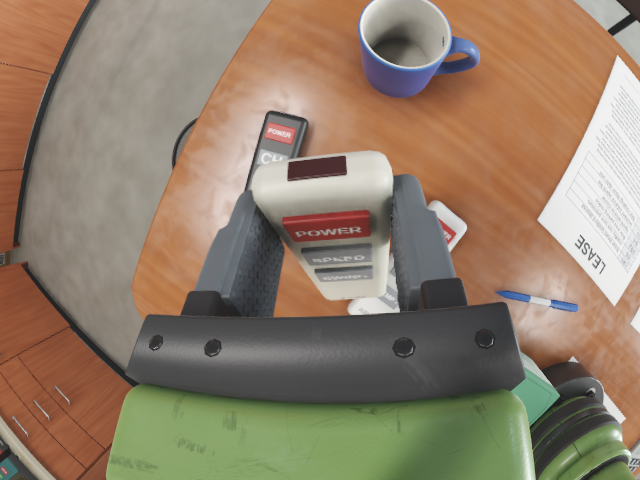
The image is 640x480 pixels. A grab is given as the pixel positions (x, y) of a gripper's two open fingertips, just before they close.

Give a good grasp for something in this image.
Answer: [[535, 311], [543, 288]]

